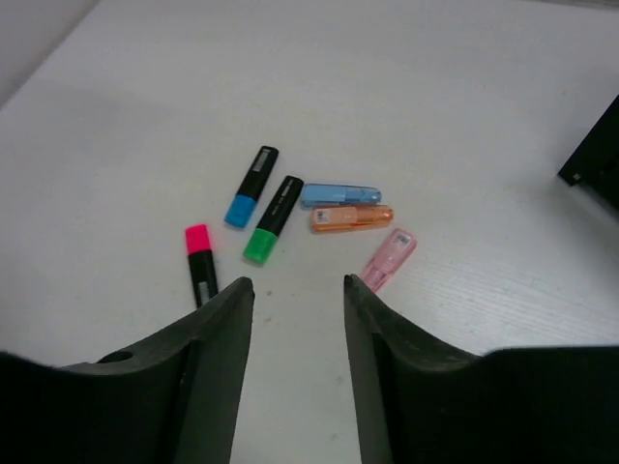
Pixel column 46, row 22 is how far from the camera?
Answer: 60.7 cm
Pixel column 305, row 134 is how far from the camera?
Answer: 46.0 cm
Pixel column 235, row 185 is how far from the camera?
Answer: 44.7 cm
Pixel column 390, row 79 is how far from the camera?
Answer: 47.5 cm
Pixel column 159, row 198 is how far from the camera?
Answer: 45.6 cm
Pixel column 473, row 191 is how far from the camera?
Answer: 39.6 cm
